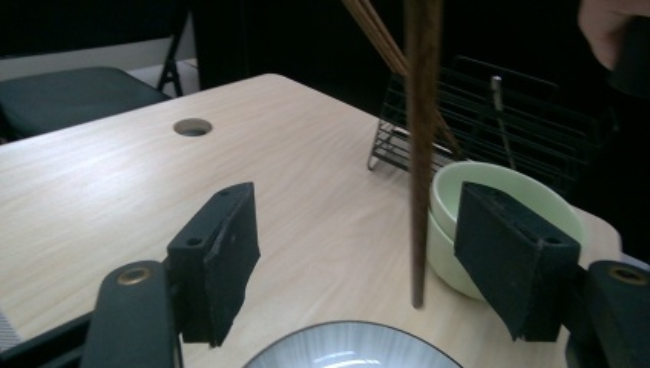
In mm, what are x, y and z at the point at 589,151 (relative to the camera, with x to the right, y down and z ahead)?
(238, -30, 297)

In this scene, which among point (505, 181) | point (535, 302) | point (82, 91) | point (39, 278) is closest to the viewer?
point (535, 302)

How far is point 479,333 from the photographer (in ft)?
0.890

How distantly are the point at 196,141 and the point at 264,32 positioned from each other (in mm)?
1154

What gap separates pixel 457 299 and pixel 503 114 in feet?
0.582

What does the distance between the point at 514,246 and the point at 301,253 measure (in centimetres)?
25.0

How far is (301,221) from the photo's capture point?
0.340 m

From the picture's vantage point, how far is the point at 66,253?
0.876ft

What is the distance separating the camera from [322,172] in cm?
41.3

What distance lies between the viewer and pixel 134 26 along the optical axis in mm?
792

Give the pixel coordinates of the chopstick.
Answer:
(419, 154)

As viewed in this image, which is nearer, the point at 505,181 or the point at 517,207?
the point at 517,207

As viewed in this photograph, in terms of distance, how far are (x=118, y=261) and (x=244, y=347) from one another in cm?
12.8

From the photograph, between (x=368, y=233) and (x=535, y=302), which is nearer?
(x=535, y=302)

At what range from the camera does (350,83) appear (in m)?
1.285

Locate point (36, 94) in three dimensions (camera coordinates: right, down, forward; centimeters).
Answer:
(-75.6, -23.4, 86.0)

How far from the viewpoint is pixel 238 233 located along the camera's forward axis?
80mm

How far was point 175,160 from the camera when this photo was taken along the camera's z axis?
385 mm
